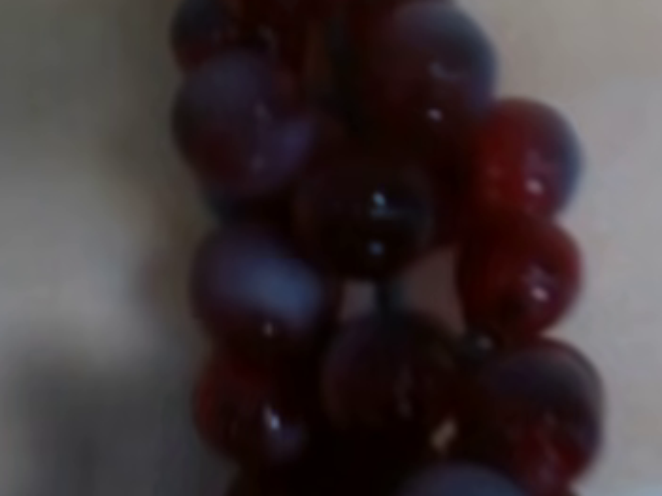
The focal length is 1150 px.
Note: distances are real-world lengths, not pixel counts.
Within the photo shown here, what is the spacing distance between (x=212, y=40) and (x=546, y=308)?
5.7 centimetres

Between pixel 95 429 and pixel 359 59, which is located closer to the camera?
pixel 359 59

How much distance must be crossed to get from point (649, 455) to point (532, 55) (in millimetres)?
69

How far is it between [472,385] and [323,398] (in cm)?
2.0

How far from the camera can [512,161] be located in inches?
5.94

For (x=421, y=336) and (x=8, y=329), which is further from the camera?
(x=8, y=329)

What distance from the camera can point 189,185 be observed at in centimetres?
17.6

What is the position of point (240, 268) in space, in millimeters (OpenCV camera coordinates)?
(-12, 3, 151)

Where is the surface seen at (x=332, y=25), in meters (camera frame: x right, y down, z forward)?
(0.000, -0.030, 0.155)

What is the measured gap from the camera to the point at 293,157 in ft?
0.483

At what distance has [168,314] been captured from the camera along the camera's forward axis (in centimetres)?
18.0

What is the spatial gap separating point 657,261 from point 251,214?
0.070 meters

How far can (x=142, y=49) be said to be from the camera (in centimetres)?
17.0

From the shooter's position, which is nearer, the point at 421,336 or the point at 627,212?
the point at 421,336

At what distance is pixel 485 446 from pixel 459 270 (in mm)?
25

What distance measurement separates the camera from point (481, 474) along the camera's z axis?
5.39 inches

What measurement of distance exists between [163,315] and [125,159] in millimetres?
25

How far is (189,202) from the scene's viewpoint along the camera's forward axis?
0.176 m

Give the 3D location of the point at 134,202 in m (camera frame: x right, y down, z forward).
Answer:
(-0.030, -0.007, 0.174)

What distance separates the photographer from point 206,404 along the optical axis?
0.512 feet

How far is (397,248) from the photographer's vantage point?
0.146 m
